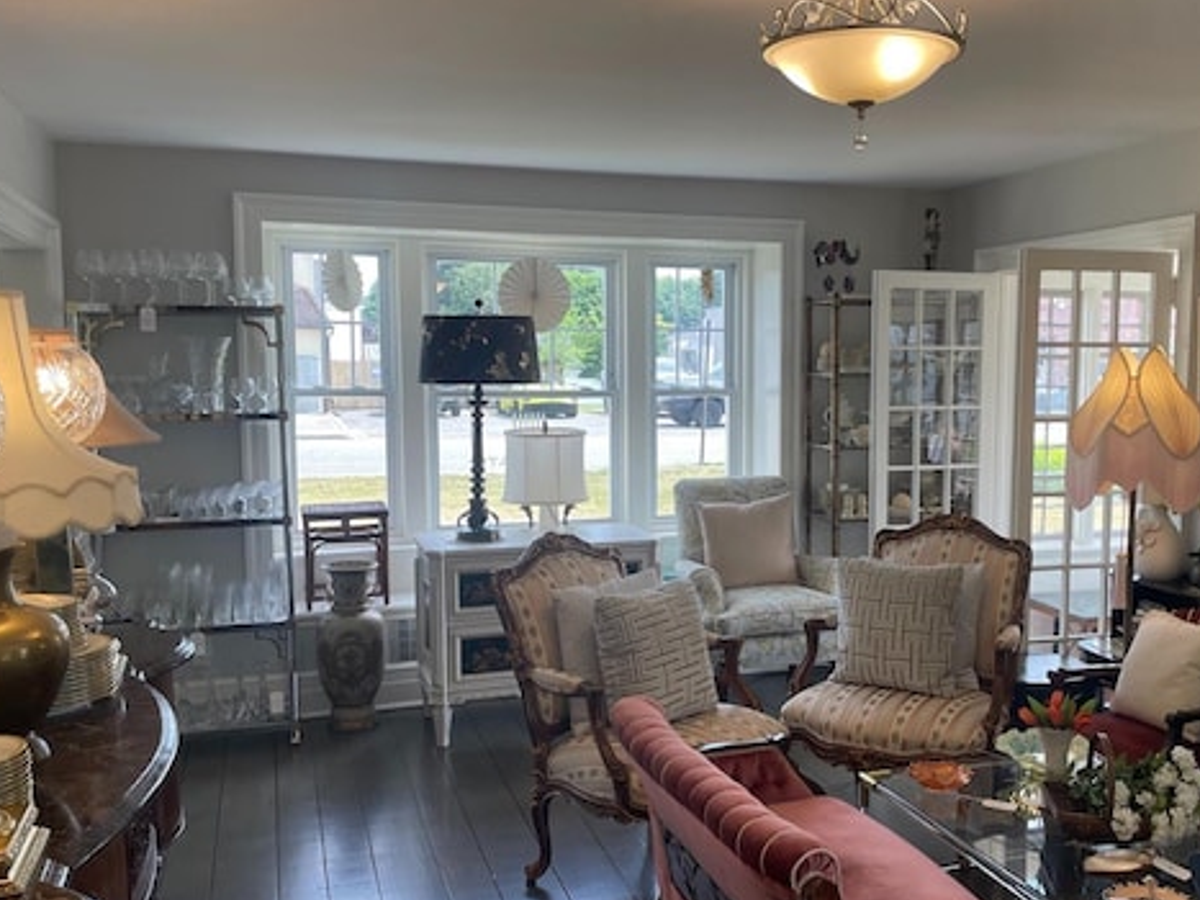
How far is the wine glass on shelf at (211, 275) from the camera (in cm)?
496.1
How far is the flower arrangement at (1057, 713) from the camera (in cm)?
298.6
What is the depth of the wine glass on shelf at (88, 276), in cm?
471.1
